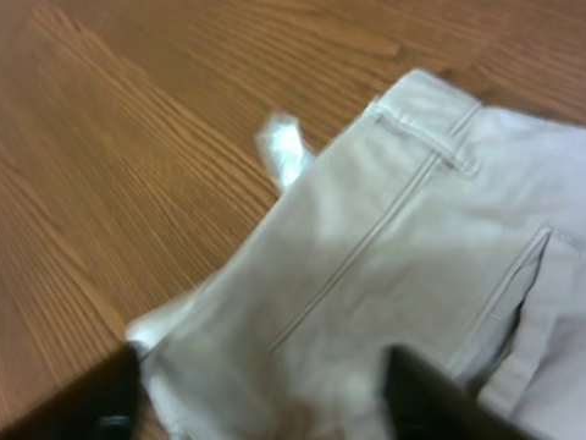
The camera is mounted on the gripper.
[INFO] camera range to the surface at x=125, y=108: 36.5 centimetres.
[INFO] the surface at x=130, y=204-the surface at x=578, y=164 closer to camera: The surface at x=578, y=164.
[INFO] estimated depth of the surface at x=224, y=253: 28.3 centimetres.
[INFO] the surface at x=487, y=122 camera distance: 23.0 centimetres.
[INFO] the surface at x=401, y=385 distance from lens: 8.0 centimetres.
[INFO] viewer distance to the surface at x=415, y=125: 24.3 centimetres.
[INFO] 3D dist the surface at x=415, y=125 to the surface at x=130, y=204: 23.3 centimetres.
